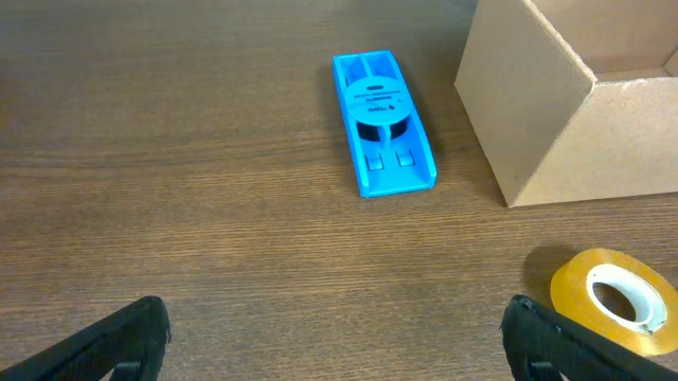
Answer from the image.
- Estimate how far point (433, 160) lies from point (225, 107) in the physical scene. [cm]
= 18.4
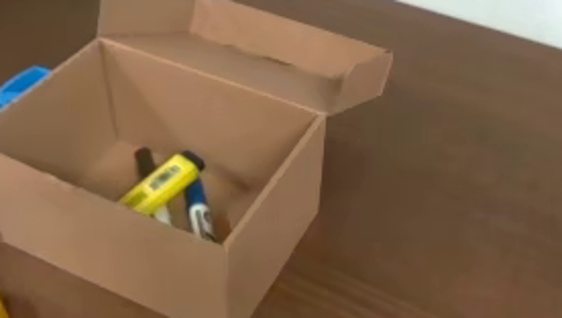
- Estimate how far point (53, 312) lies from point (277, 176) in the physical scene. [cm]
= 18.2
